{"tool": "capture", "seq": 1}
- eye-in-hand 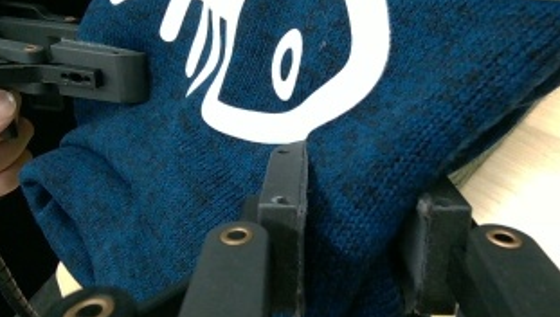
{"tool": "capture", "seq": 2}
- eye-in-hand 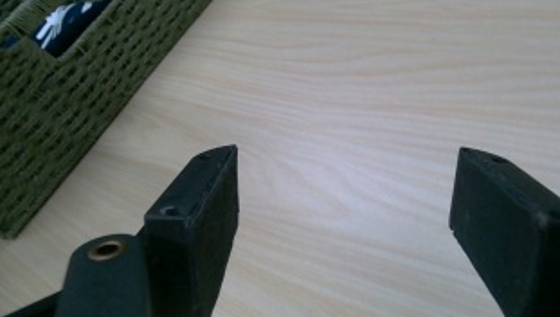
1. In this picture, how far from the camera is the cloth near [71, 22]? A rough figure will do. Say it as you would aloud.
Thirty-seven centimetres.
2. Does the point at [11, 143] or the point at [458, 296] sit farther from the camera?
The point at [11, 143].
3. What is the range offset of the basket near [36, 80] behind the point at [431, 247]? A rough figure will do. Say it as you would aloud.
Fourteen centimetres.
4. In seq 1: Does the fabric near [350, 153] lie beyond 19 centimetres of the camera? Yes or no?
No.
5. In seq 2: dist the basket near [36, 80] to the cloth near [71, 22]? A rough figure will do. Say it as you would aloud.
Seven centimetres.
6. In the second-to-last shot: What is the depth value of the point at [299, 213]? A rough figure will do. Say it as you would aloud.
Seven centimetres.
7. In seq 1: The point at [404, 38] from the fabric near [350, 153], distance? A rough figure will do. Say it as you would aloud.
Three centimetres.
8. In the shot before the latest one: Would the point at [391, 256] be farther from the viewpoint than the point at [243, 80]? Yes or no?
No.
